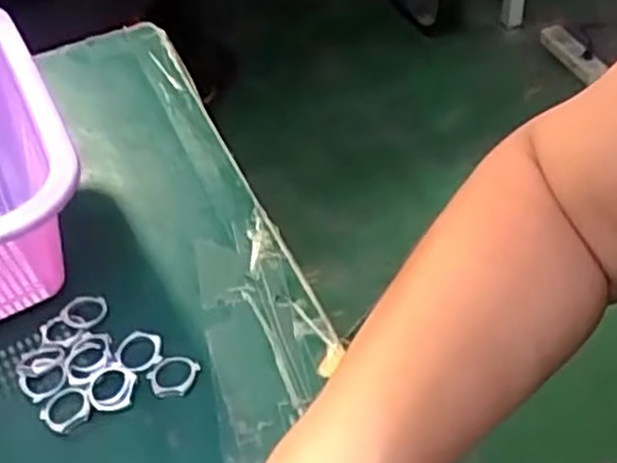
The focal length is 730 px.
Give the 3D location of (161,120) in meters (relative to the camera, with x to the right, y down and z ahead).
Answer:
(-0.098, -0.074, 0.493)

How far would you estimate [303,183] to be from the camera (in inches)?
57.00

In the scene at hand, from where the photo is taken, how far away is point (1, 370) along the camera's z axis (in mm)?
367

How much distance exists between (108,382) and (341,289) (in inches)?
39.82

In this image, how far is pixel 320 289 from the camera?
52.68 inches

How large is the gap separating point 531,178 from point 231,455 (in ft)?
0.605

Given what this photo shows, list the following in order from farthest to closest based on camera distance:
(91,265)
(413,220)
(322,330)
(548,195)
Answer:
(413,220) → (91,265) → (322,330) → (548,195)

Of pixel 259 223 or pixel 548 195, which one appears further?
pixel 259 223

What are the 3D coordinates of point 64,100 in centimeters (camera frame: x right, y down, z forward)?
(-16.5, -8.9, 50.6)

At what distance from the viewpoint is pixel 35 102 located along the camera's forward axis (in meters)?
0.364

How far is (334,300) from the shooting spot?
1.330 metres

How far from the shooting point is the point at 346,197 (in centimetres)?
146.2

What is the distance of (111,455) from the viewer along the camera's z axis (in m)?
0.329

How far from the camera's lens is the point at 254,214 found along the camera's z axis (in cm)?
42.1

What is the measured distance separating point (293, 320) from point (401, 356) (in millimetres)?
98

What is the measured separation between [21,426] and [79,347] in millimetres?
44

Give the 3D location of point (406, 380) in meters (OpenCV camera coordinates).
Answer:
(0.036, 0.055, 0.268)

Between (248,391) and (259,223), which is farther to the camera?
(259,223)

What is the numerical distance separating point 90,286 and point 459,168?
124.4 cm

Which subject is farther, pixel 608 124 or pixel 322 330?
pixel 322 330

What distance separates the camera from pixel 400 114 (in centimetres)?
160.9

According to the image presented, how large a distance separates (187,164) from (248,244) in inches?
3.12

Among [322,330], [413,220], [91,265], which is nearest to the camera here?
[322,330]
